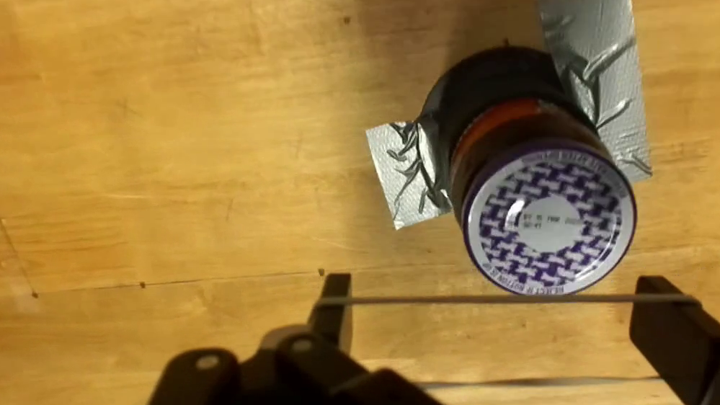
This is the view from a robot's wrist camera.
pixel column 594, row 34 camera range - 29.0 cm
pixel column 86, row 256 camera range - 39.0 cm
pixel column 623, row 83 camera range - 29.7 cm
